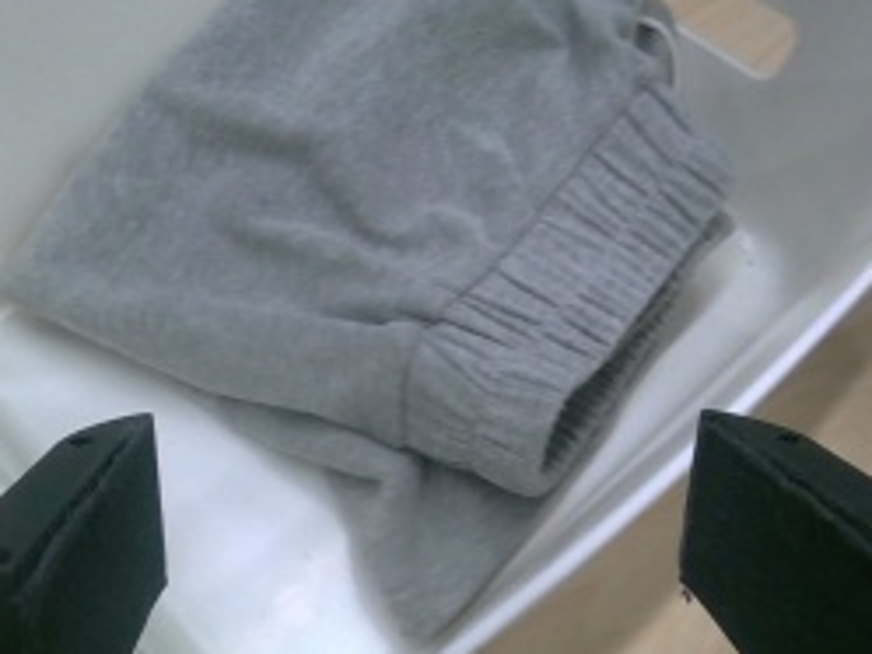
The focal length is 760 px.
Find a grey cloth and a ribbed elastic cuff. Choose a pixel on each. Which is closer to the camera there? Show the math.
Grey cloth: at (383, 222), depth ~ 23.1 cm
Ribbed elastic cuff: at (506, 407), depth ~ 18.9 cm
Compare the depths: 18.9 < 23.1
Closer to the camera: ribbed elastic cuff
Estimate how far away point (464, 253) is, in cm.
22.0
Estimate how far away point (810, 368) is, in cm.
26.5
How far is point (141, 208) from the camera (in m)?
0.235
